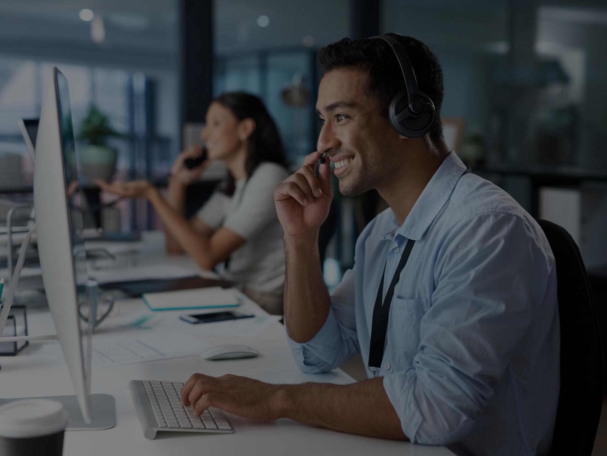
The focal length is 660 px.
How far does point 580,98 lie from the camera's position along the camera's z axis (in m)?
4.35

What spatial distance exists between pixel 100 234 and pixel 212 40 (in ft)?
4.67

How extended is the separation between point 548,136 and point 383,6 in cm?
153

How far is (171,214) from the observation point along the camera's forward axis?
2542mm

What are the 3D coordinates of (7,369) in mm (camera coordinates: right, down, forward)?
(-602, 287, 1355)

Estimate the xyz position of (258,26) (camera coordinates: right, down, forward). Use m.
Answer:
(-0.46, -2.03, 6.72)

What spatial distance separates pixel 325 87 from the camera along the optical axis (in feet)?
4.15

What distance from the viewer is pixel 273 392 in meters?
1.07

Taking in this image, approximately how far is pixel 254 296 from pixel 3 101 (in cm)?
753

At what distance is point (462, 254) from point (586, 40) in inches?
151

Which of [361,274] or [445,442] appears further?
[361,274]

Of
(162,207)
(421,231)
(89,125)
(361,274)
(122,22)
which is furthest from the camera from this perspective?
(122,22)

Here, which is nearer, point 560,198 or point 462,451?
point 462,451

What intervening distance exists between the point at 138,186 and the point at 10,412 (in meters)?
1.97

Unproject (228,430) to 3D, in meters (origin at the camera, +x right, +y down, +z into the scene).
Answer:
(-0.12, 0.31, 1.03)

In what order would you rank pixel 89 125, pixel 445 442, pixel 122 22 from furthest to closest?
pixel 122 22 → pixel 89 125 → pixel 445 442

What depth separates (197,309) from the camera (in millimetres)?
1841

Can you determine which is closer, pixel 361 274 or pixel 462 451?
pixel 462 451

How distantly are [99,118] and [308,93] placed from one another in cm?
407

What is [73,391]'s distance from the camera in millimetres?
1229

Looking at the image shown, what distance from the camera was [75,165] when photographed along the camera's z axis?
88cm

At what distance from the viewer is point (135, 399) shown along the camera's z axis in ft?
3.68

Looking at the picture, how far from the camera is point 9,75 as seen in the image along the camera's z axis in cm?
885
